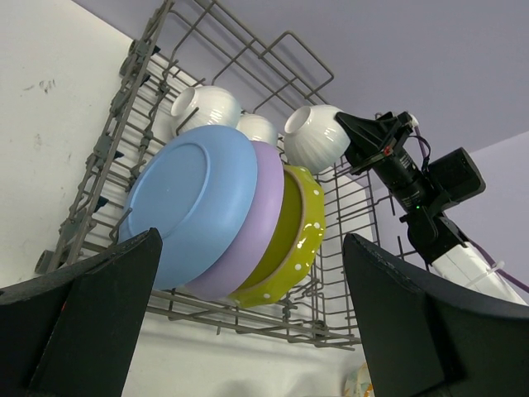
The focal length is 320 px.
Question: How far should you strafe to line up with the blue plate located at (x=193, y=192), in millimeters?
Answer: left by 63 millimeters

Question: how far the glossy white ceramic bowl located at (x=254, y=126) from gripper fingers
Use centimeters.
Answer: 39.6 centimeters

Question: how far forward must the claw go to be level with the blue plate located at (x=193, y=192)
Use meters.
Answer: 0.125 meters

